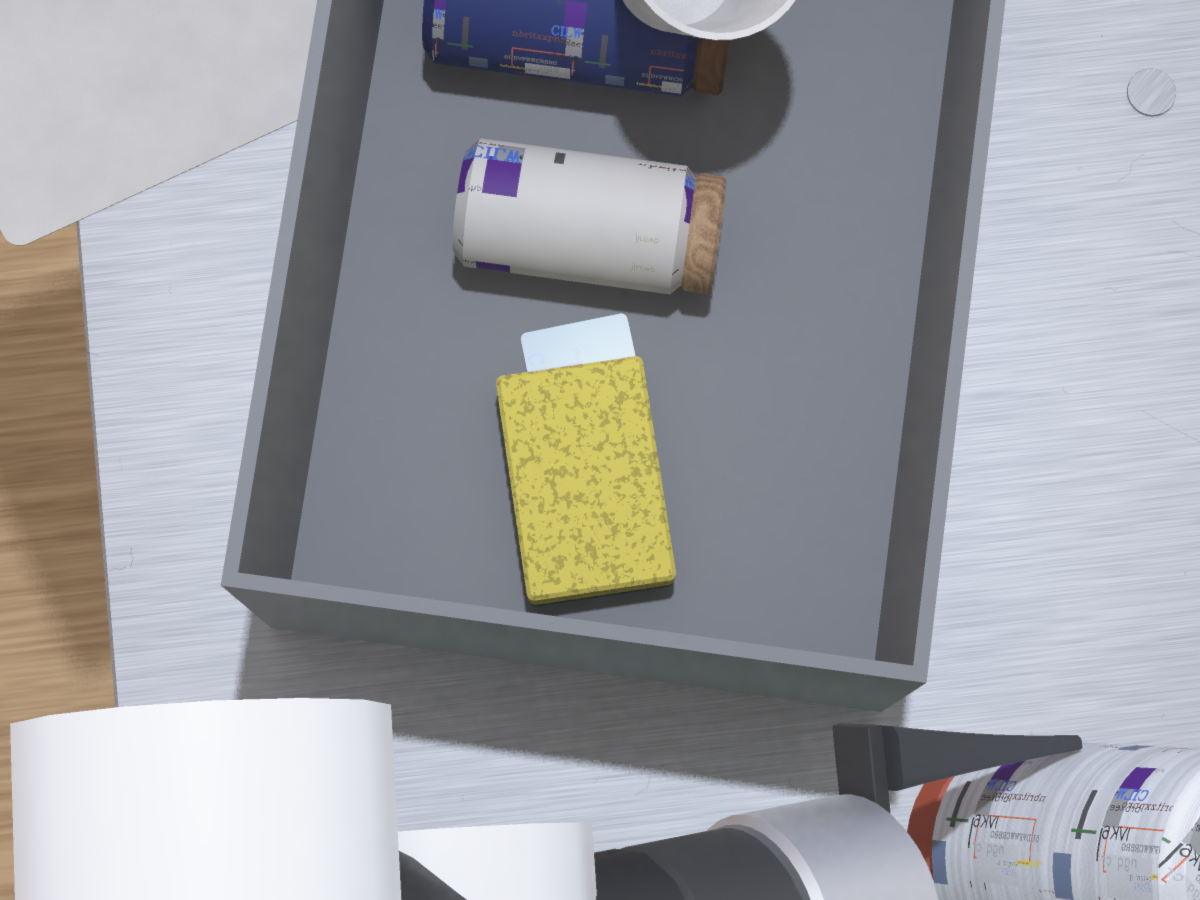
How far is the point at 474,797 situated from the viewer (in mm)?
1226

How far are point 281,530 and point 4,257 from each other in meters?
1.14

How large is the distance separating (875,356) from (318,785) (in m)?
0.71

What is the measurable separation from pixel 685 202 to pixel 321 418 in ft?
0.69

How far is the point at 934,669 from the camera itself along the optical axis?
123.7cm

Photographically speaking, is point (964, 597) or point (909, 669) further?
point (964, 597)

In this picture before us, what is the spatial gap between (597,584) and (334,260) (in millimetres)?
205

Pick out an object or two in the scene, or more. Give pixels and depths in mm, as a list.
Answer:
- jar (587, 217): 1208 mm

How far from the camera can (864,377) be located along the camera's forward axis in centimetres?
125.8

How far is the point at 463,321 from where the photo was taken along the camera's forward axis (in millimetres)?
1262

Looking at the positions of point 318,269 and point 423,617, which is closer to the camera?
point 423,617

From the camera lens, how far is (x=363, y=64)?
1247 mm

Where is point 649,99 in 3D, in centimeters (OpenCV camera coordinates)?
(2.5, -17.7, 128.2)

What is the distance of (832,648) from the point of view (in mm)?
1234

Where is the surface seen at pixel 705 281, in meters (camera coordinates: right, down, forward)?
(0.051, -0.081, 1.222)

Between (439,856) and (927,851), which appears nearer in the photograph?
(439,856)

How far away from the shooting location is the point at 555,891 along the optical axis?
2.306ft

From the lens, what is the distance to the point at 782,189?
1.27m
